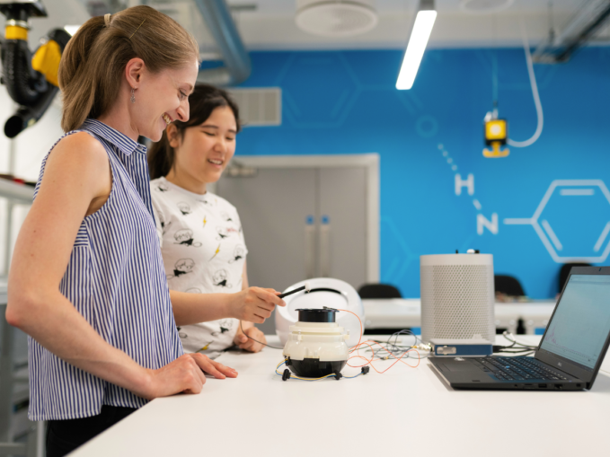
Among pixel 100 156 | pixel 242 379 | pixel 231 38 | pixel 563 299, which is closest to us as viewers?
pixel 100 156

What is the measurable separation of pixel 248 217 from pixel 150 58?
12.2 feet

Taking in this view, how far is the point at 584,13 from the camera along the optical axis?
153 inches

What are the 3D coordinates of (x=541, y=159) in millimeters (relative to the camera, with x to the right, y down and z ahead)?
(2330, -682, 4669)

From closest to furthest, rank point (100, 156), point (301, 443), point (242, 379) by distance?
1. point (301, 443)
2. point (100, 156)
3. point (242, 379)

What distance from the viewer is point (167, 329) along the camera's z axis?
3.08ft

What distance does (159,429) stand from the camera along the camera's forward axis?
2.22 feet

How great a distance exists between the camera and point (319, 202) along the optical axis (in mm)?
4597

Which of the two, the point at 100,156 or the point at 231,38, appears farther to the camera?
the point at 231,38

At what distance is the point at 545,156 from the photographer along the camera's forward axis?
4.66 metres

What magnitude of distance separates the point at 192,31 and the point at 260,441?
11.3 feet

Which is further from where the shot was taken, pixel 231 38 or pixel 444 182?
pixel 444 182

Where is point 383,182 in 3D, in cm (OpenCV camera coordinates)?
(77, -45, 469)

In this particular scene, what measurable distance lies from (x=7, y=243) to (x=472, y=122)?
406cm

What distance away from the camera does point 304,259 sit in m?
4.56

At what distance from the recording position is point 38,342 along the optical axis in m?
0.75

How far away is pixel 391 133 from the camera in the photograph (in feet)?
15.5

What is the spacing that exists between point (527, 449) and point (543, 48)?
479cm

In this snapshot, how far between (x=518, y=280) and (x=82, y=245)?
4.39m

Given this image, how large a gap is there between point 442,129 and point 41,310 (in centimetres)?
451

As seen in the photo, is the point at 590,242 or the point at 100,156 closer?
the point at 100,156

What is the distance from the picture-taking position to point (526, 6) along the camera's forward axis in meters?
4.55

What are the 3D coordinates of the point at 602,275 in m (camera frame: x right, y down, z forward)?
(0.65, 0.10, 1.03)
